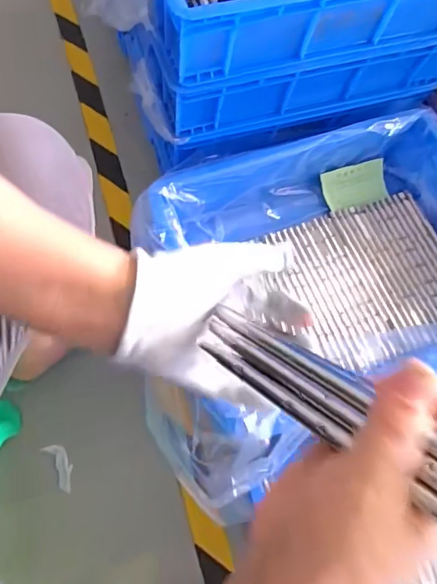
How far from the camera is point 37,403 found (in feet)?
2.250

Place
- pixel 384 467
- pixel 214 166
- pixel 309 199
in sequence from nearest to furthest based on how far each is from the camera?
1. pixel 384 467
2. pixel 214 166
3. pixel 309 199

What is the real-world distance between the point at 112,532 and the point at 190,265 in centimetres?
49.1

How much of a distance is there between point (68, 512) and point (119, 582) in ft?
0.327

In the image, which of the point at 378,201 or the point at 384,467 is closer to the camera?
the point at 384,467

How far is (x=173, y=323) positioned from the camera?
0.917 feet

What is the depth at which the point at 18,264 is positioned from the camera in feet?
0.843

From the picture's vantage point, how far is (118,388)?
0.701 metres

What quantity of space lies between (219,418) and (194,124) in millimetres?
340

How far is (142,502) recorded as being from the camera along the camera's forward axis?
26.40 inches

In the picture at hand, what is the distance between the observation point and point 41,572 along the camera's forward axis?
0.627 metres

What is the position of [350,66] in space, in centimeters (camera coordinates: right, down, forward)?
(15.8, -27.7, 54.7)

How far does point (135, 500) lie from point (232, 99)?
52.3 centimetres

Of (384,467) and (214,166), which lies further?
(214,166)

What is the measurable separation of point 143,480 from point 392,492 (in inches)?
21.09

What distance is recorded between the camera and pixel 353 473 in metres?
0.204

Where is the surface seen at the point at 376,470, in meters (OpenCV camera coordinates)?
(0.057, 0.062, 0.200)

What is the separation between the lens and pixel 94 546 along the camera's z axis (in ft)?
2.120

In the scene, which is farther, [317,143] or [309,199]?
[309,199]

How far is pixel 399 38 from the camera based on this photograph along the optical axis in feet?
1.760

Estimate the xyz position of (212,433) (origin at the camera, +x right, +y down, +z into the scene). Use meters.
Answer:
(-0.010, 0.136, 0.534)

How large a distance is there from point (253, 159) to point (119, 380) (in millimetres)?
361

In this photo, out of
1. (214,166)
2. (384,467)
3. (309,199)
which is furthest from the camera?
(309,199)
